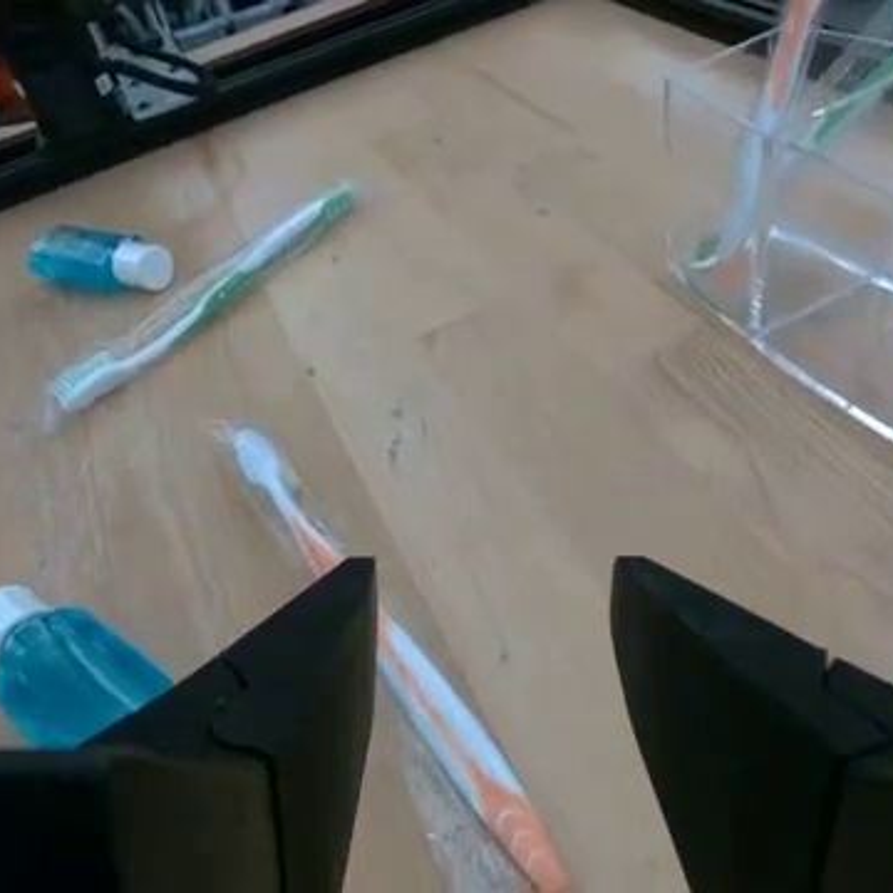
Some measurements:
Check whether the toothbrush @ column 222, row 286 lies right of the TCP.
No
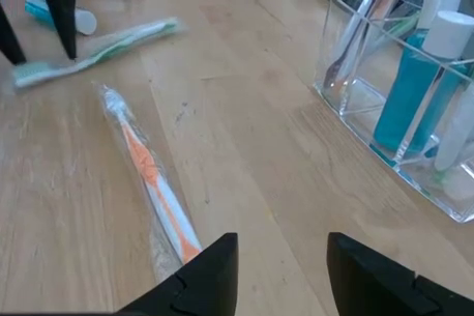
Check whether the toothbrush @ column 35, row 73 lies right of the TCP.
No
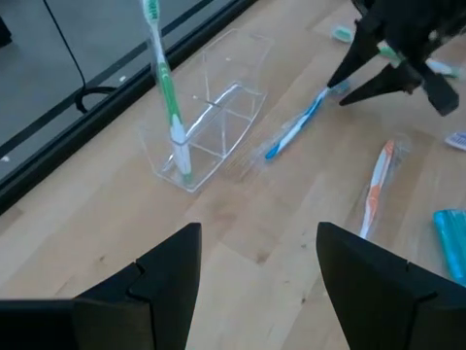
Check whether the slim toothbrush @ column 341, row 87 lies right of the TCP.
Yes
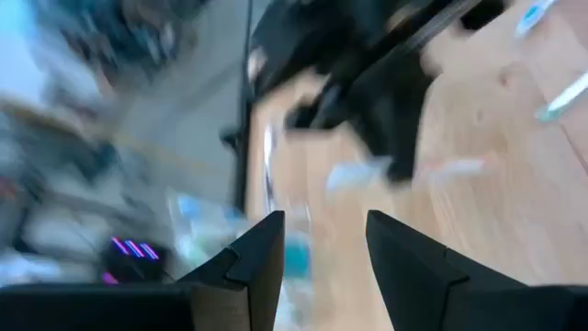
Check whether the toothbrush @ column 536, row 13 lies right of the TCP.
Yes
